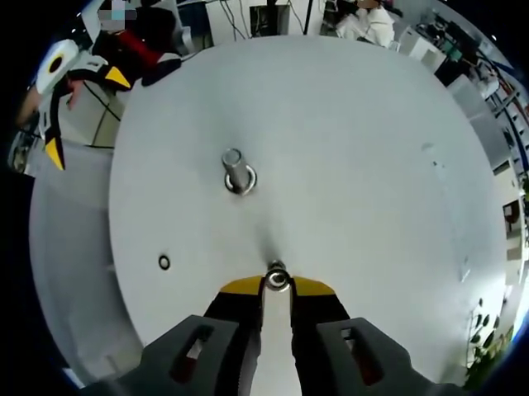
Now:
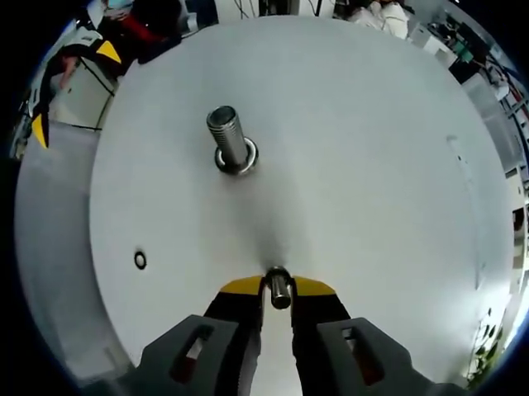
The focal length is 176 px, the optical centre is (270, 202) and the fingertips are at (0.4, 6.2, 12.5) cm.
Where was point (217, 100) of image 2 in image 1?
[220, 128]
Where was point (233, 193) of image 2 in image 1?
[239, 208]
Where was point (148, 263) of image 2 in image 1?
[171, 265]
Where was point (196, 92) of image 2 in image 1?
[200, 119]
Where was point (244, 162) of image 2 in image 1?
[247, 185]
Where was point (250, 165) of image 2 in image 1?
[252, 186]
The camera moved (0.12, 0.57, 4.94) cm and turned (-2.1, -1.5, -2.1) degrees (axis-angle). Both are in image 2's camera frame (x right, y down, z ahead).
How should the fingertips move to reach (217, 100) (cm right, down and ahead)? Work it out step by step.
Match in image 1: (220, 128)
Lens distortion: too large to triangulate
Depth by eye ≈ 17.2 cm
Right of the camera ≈ -6.1 cm
Down from the camera ≈ -11.8 cm
Offset = (right, down, depth) - fingertips = (-6.1, -11.8, 17.2) - (0.4, 6.2, 12.5) = (-6.5, -18.0, 4.7) cm
Between the fingers? no
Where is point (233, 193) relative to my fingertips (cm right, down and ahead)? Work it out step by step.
Match in image 1: (239, 208)
Lens distortion: too large to triangulate
Depth by eye ≈ 14.8 cm
Right of the camera = (x - centre x) * depth / focal length = (233 - 270) * 14.8 / 176 = -3.1 cm
Down from the camera = (y - centre y) * depth / focal length = (193 - 202) * 14.8 / 176 = -0.8 cm
Offset = (right, down, depth) - fingertips = (-3.1, -0.8, 14.8) - (0.4, 6.2, 12.5) = (-3.5, -7.0, 2.3) cm
Between the fingers? no
